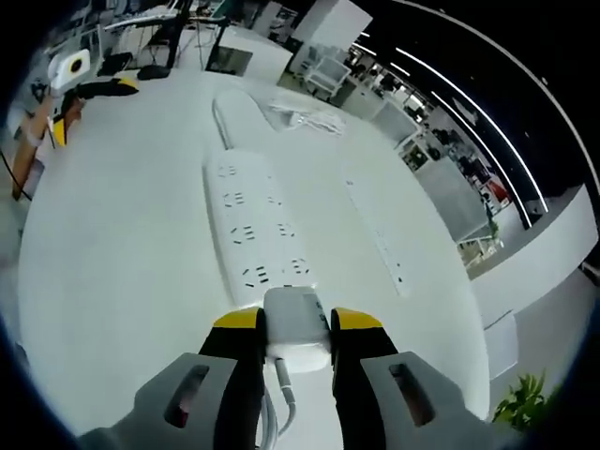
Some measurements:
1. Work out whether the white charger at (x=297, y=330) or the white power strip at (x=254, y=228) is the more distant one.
Of the two, the white charger at (x=297, y=330) and the white power strip at (x=254, y=228), the farther is the white power strip.
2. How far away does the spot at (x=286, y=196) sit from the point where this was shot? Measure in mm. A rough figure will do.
The spot at (x=286, y=196) is at a depth of 293mm.
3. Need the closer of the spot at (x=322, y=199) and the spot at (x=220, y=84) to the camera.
In this photo, of the spot at (x=322, y=199) and the spot at (x=220, y=84), the one closer to the camera is the spot at (x=322, y=199).
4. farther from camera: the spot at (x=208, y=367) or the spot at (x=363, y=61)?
Comparing the spot at (x=208, y=367) with the spot at (x=363, y=61), the object at greater depth is the spot at (x=363, y=61).
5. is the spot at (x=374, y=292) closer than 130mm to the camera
no
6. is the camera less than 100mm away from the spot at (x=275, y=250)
no
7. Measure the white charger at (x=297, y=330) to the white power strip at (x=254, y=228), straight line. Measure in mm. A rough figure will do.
The distance from the white charger at (x=297, y=330) to the white power strip at (x=254, y=228) is 129mm.
